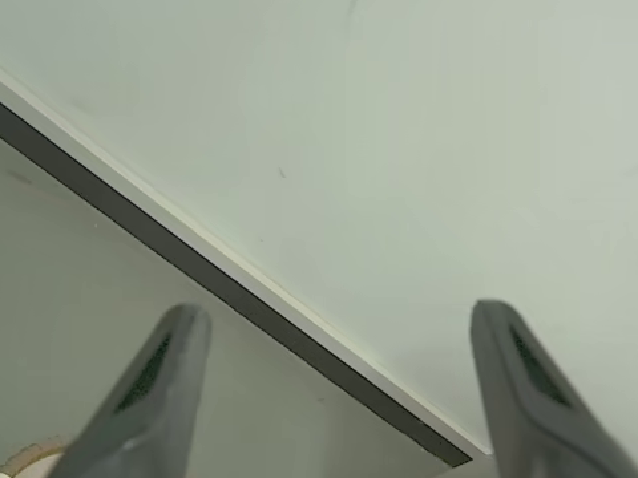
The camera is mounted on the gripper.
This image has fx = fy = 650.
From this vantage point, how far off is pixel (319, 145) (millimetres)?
The depth is 697 millimetres.
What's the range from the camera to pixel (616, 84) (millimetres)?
Its depth is about 628 millimetres.
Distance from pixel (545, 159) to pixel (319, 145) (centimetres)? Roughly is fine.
Around 24 centimetres, point to point.
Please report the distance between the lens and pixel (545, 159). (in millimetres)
Maybe 684 millimetres.
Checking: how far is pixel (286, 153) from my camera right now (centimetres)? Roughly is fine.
It's about 71 centimetres away.
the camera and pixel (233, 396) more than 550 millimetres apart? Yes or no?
yes
